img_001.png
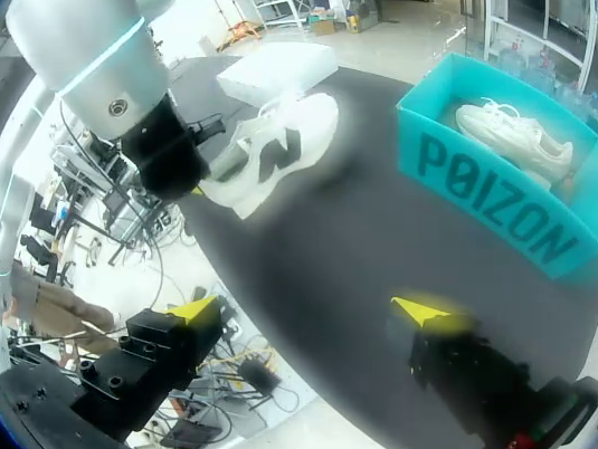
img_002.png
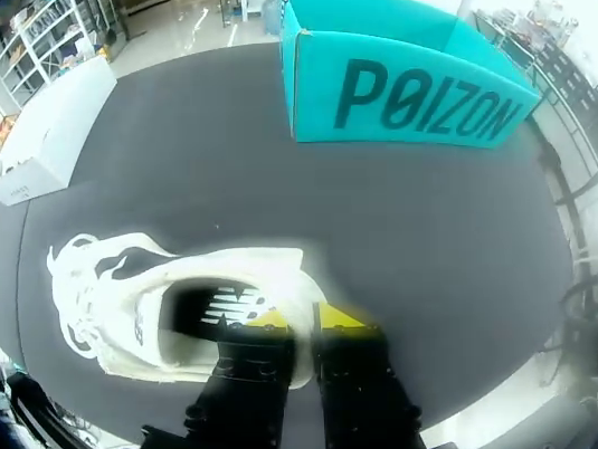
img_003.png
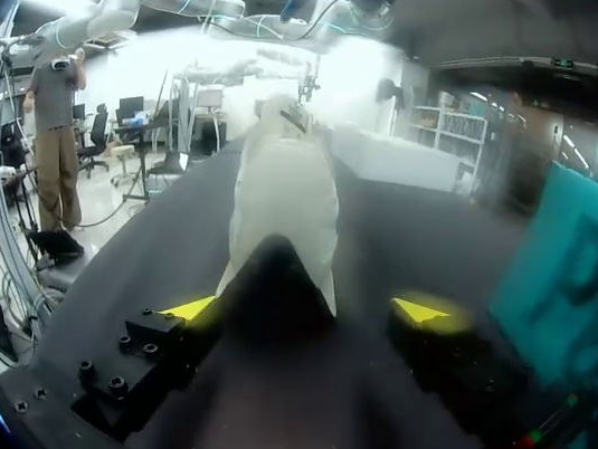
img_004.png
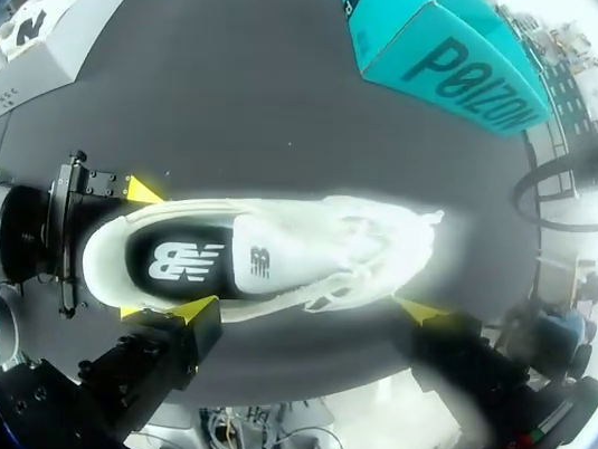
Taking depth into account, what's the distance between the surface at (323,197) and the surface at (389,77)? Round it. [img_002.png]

16 cm

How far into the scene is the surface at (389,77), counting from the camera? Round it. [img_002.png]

20 cm

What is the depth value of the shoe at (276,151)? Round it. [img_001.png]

37 cm

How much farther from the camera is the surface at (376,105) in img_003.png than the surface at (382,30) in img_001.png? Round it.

211 cm

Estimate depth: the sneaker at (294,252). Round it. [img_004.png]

14 cm

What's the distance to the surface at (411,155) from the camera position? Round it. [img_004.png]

28 cm

